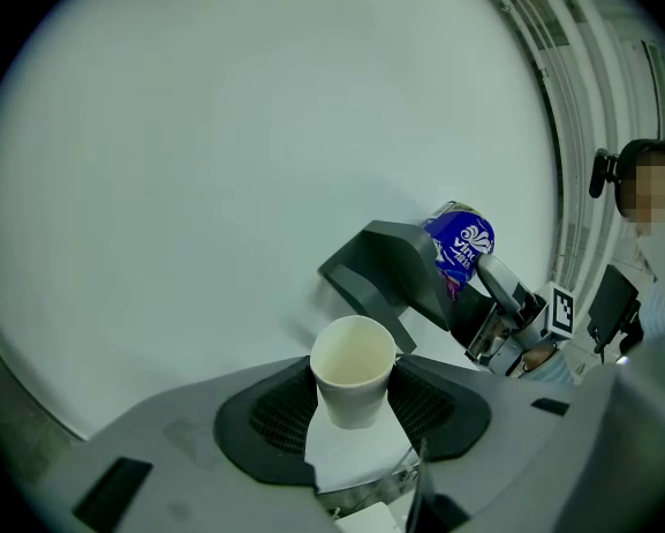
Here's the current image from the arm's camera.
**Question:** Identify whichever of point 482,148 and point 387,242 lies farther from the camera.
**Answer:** Point 482,148.

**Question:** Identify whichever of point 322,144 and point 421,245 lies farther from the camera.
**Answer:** Point 322,144.

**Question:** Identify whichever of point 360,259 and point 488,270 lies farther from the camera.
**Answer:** Point 360,259.

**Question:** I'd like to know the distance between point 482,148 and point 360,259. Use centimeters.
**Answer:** 37.2 cm.

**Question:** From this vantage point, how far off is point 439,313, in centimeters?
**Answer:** 19.5 cm.

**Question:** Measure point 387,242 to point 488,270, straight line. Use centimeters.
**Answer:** 12.0 cm.

